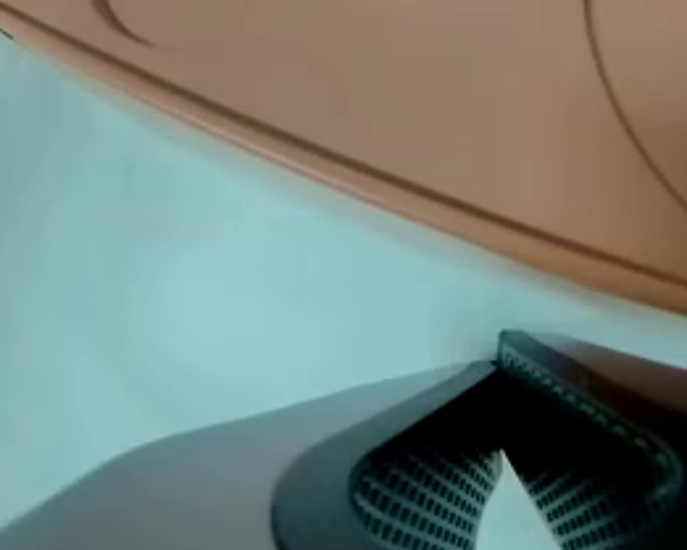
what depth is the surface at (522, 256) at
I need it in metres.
0.047 metres

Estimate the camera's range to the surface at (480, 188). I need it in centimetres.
5.0 centimetres

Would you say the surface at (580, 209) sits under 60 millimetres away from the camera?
yep

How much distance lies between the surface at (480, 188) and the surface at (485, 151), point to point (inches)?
0.2 inches

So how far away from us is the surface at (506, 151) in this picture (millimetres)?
48 millimetres

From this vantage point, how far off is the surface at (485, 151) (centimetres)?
4.9 centimetres

